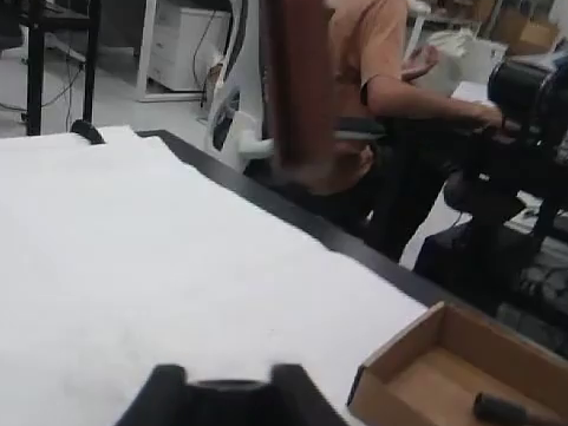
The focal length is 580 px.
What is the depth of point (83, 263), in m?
0.54
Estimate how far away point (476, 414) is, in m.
0.45
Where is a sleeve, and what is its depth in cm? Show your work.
Position in the image: (380, 47)
Endpoints: (358, 41), (402, 45)
Span in pixels = √((402 − 358)² + (45 − 41)²) = 44 px
True span ≈ 10.9 cm
Depth = focal length × true span ÷ span in pixels = 580 × 10.9 ÷ 44 = 143.7 cm
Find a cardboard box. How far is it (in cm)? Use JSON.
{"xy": [413, 391], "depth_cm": 46.5}
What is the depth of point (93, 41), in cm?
219.8
